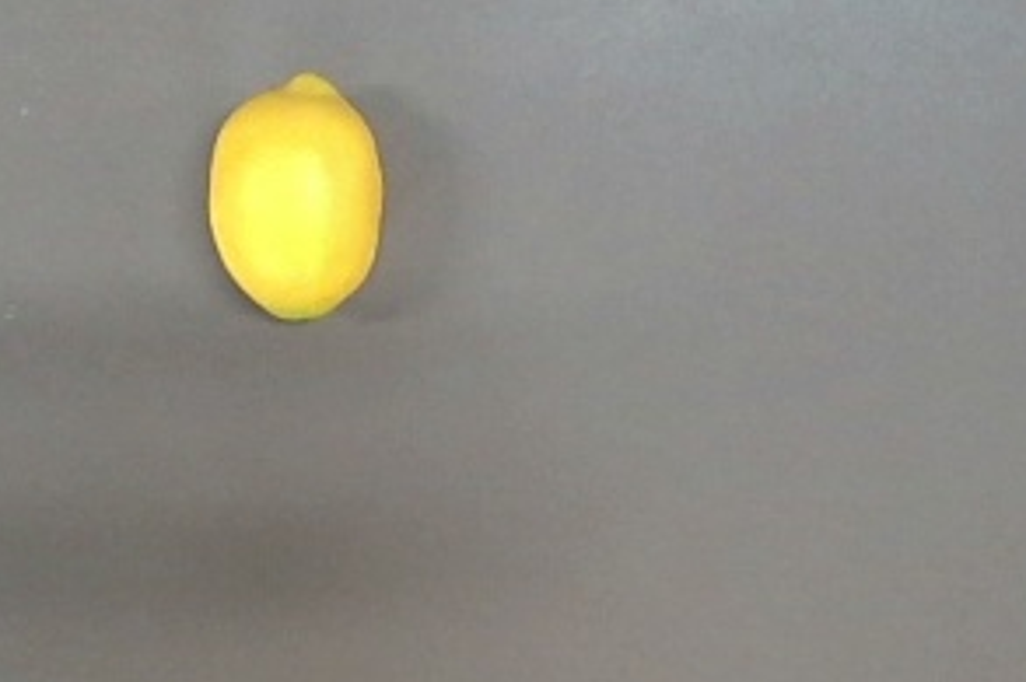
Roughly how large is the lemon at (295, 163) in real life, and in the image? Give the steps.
Actual size ~ 9.0 cm
Edges: (295, 78), (295, 320)
Size in the image = 320 - 78 = 242 px
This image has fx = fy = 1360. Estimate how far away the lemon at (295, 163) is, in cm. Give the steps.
Distance = focal length * actual size / size in the image = 1360 * 9.0 / 242 = 50.6 cm
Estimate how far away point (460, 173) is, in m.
0.547
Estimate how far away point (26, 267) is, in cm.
55.5
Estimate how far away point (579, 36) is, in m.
0.536
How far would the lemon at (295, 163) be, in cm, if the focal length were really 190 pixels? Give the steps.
Distance = focal length * actual size / size in the image = 190 * 9.0 / 242 = 7.1 cm
